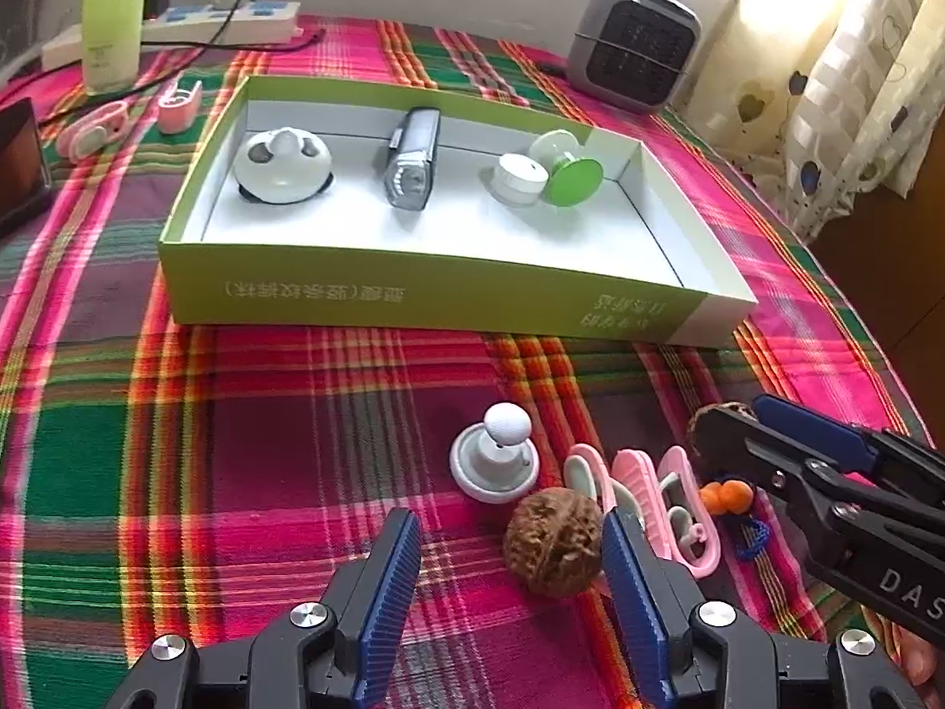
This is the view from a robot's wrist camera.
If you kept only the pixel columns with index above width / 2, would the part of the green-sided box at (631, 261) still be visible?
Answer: Yes.
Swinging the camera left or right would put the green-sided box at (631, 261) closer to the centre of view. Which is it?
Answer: Right.
